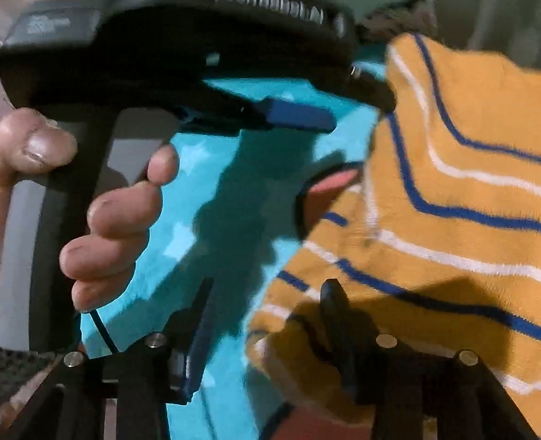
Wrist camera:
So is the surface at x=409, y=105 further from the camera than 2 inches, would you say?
yes

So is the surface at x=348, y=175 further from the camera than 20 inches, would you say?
no

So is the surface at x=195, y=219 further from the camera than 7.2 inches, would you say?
yes

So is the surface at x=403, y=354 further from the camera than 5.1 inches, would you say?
no

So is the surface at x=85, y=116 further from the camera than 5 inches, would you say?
no

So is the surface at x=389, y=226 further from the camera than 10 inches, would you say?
no

